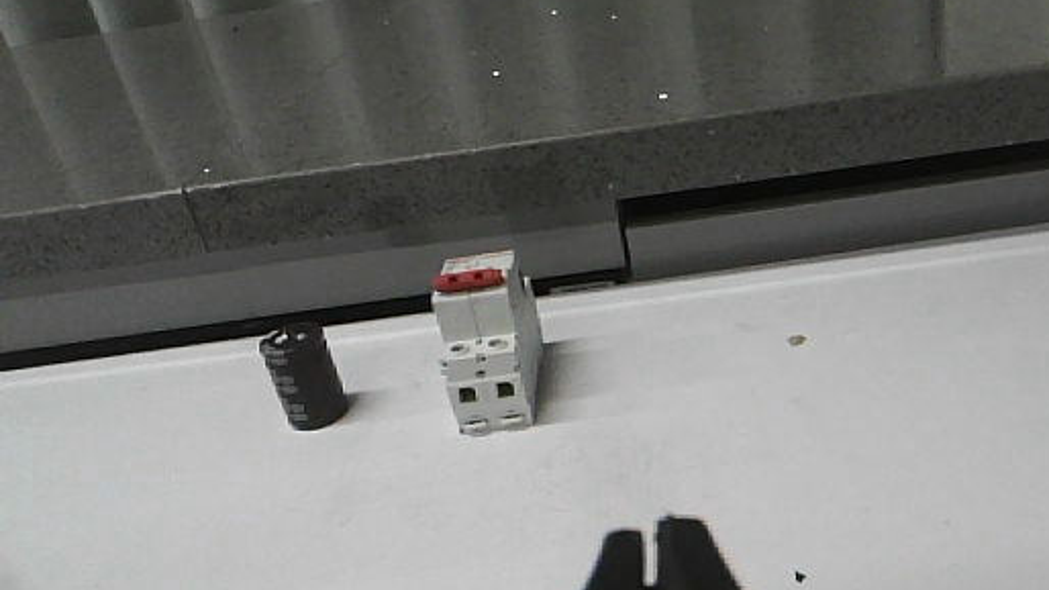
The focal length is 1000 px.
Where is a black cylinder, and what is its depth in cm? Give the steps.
Position in the image: (296, 356)
Opposite edges: (285, 328), (325, 426)
Size in pixels = sqrt((325 - 285)^2 + (426 - 328)^2) = 106 px
True size: about 5.2 cm
Distance = focal length * true size / size in pixels = 1000 * 5.2 / 106 = 49.1 cm
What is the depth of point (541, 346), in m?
0.539
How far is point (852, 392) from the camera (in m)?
0.457
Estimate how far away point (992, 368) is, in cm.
45.8
